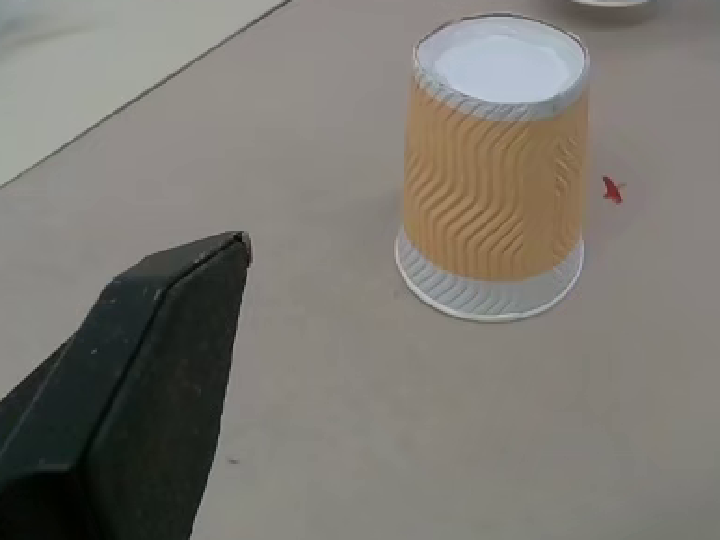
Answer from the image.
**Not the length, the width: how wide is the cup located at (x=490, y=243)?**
2.2 in

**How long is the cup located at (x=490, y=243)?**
3.9 in

